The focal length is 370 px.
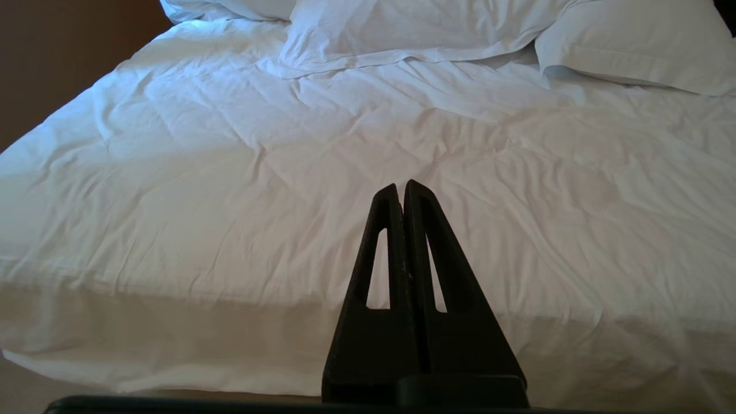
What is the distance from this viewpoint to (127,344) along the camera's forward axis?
622 millimetres

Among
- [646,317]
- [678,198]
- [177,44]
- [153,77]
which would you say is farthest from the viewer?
[177,44]

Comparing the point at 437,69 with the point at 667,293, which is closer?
the point at 667,293

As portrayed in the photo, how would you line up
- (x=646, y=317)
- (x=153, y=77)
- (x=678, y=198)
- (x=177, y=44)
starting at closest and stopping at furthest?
(x=646, y=317) < (x=678, y=198) < (x=153, y=77) < (x=177, y=44)

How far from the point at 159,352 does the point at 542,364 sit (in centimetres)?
61.0

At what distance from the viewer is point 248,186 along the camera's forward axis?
0.615 meters

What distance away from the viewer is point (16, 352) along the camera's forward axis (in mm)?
659

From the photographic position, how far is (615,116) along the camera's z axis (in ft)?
2.459

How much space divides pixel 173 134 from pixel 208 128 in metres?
0.066

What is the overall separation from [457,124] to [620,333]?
0.453m

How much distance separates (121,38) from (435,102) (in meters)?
1.758

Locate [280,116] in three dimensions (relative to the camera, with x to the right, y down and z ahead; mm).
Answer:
(-184, -198, 779)

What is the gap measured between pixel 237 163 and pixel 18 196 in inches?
13.94

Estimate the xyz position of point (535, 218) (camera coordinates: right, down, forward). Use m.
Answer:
(0.245, 0.011, 0.550)

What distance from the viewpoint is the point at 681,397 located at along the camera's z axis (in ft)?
1.597

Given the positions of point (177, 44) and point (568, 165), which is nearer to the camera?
point (568, 165)

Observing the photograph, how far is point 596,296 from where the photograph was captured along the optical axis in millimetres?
470

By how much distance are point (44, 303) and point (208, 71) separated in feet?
2.069

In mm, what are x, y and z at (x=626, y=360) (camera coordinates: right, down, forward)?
(333, 193, 477)

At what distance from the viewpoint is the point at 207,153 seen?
0.683 meters

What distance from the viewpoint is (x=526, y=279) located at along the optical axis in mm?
485

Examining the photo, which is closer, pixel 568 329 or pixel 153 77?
pixel 568 329

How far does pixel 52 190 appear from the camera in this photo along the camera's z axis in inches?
24.22
